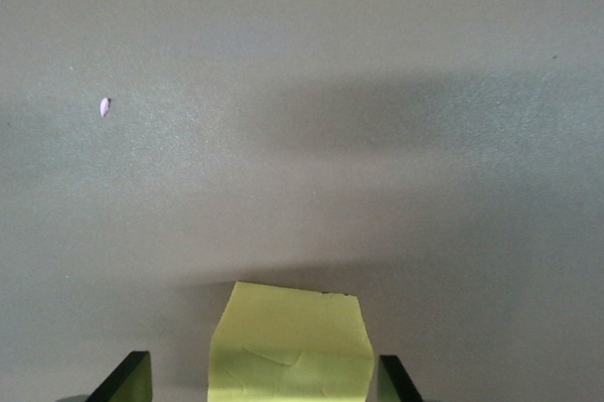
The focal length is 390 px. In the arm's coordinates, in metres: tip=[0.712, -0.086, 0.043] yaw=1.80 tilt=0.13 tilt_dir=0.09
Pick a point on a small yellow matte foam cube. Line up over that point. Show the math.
Small yellow matte foam cube: pixel (291, 366)
Spot straight below the gripper: (265, 375)
Gap right in the picture ≈ 0.012 m
Gap up in the picture ≈ 0.012 m
Picture right, in the arm's axes = (cos(yaw), sin(yaw)) = (cos(1.80), sin(1.80)) = (-0.227, 0.974)
Picture up, in the arm's axes = (-sin(yaw), cos(yaw)) = (-0.974, -0.227)
Move = gap right · picture right + gap up · picture up = 0.012 · (-0.227, 0.974) + 0.012 · (-0.974, -0.227) = (-0.014, 0.009) m
New position = tip + move = (0.712, -0.086) + (-0.014, 0.009) = (0.698, -0.077) m
Length of the move = √((-0.014)² + 0.009²) = 0.017 m
Lined up to begin with (within 0.02 m)? 0.017 < 0.02, so yes
